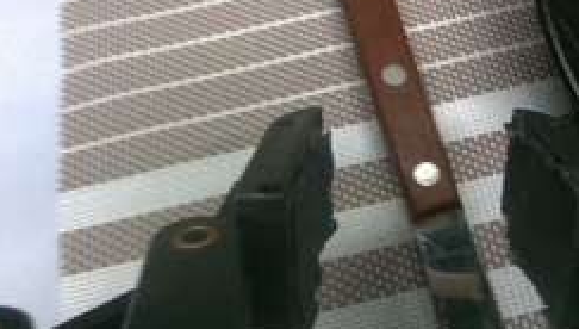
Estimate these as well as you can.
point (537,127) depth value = 9.0 cm
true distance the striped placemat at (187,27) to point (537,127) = 10.9 cm
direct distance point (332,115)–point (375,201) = 2.7 cm
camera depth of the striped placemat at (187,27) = 16.0 cm
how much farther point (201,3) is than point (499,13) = 2.2 cm
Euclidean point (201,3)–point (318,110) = 7.5 cm
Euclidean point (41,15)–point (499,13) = 14.1 cm
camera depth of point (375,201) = 13.0 cm
